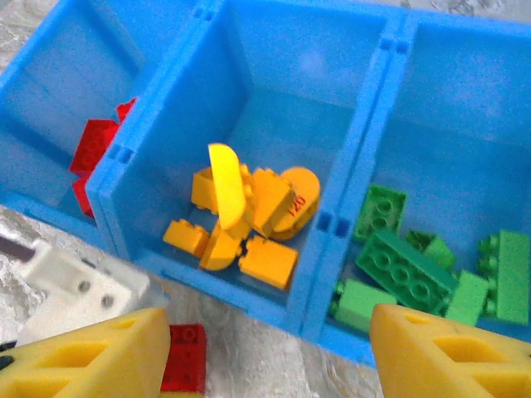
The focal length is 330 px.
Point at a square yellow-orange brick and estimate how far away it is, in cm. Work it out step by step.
Position in the image: (270, 261)
Edge pixels: (261, 279), (276, 243)
Apparent size = √((276 - 261)² + (279 - 243)²) = 39 px
Actual size ≈ 3.1 cm
Depth = focal length · actual size / apparent size = 330 · 3.1 / 39 = 26.2 cm
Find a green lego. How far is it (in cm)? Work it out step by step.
Position in the image: (504, 259)
Edge pixels: (503, 230), (503, 319)
Apparent size = 319 - 230 = 89 px
Actual size ≈ 6.4 cm
Depth = focal length · actual size / apparent size = 330 · 6.4 / 89 = 23.7 cm
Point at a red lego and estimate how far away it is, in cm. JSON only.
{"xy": [185, 373], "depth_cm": 25.2}
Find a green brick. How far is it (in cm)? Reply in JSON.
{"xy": [351, 310], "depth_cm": 23.5}
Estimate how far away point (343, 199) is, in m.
0.187
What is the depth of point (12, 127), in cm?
28.6
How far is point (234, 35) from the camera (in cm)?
29.1
